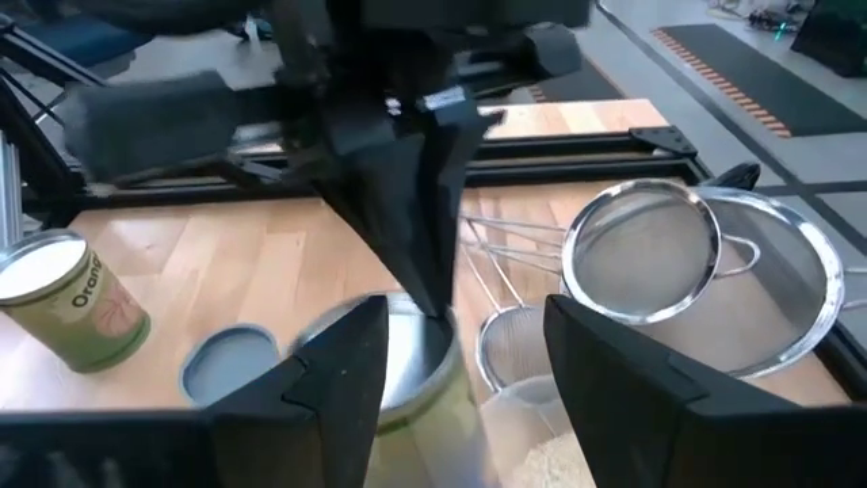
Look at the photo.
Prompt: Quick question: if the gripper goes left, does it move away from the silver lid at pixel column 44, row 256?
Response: No.

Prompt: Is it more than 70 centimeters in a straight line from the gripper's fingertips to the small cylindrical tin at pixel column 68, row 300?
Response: No.

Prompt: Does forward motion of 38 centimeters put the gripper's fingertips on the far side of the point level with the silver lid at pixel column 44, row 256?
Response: Yes.

